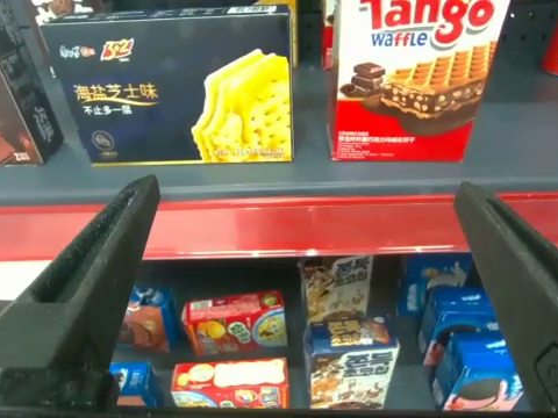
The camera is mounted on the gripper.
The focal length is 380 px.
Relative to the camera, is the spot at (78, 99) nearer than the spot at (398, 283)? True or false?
true
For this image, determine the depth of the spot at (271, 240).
roughly 273 millimeters
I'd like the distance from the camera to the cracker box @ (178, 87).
roughly 265 millimeters
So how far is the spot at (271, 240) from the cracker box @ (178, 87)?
roughly 123 millimeters
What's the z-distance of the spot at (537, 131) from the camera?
roughly 335 millimeters
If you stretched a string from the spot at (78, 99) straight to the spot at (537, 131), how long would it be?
roughly 369 millimeters
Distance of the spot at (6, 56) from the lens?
roughly 274 millimeters
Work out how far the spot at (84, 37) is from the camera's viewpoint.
roughly 248 millimeters
